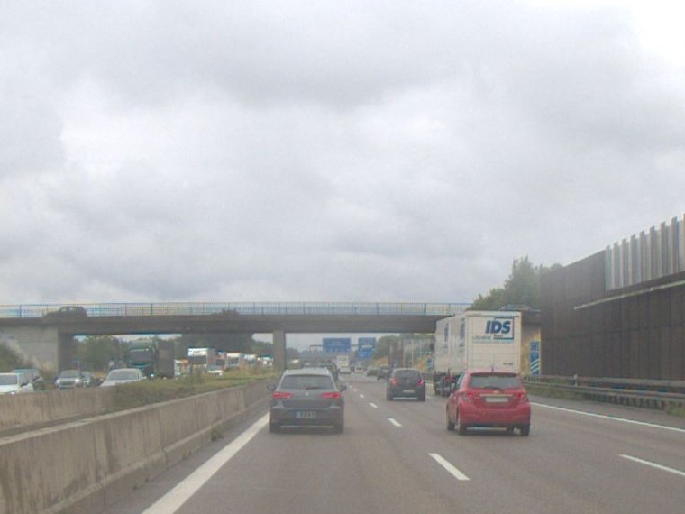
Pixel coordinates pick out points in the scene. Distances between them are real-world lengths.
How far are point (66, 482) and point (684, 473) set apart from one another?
36.0ft

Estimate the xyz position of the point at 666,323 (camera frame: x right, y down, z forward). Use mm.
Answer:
(13450, 2632, 60355)

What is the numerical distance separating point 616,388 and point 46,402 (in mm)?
36573

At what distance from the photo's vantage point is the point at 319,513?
15061mm

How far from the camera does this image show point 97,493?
14.4 metres

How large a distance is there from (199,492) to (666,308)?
45.6 m

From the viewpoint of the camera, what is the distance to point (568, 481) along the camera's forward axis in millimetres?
19306

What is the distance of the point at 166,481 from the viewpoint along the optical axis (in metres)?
18.8

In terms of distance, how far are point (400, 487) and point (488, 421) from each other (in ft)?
45.3

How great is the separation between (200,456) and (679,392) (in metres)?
32.2

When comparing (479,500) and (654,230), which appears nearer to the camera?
(479,500)

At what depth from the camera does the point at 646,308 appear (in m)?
63.8

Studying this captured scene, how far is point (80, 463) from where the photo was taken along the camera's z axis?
14055mm

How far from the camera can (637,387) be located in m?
59.3

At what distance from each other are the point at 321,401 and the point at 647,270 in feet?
120

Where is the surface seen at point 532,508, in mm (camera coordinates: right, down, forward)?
(2083, 2618, 15809)

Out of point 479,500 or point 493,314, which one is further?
point 493,314

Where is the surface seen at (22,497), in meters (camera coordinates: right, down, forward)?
(-2.48, 1.78, 11.22)

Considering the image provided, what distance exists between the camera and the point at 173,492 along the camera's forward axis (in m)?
17.3

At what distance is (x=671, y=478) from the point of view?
65.0 ft
